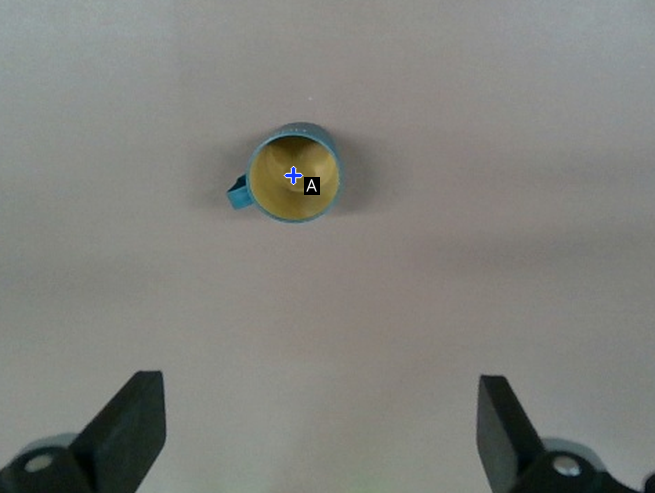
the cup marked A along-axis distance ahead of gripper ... 405 mm
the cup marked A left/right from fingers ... Left 56 mm
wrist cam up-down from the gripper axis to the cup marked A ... Up 31 mm
